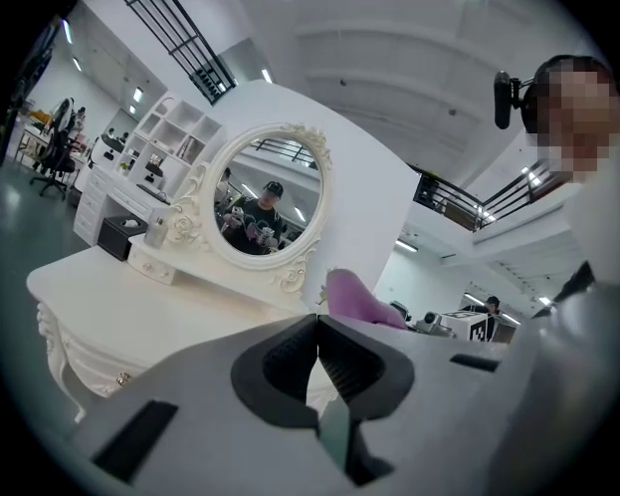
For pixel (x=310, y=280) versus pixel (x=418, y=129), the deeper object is pixel (x=418, y=129).
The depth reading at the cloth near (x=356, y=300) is 18 centimetres.
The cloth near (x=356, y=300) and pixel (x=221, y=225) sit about 59 centimetres from each other.
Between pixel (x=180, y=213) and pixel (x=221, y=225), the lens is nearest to pixel (x=180, y=213).
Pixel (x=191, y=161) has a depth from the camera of 132 centimetres.
